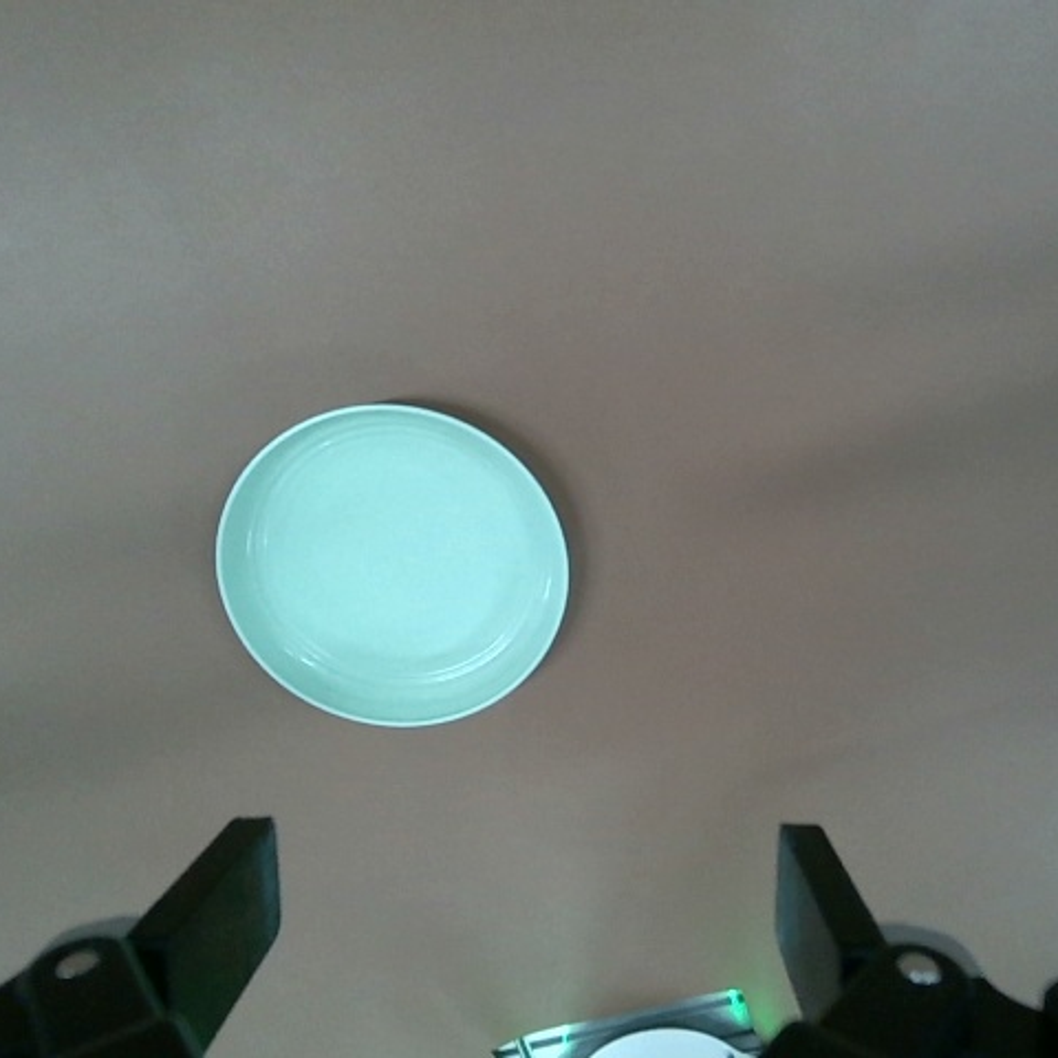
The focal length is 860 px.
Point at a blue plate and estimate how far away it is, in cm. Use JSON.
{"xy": [393, 549], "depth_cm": 49.8}
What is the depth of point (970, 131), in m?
0.430
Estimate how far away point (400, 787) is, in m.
0.564
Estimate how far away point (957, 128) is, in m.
0.430
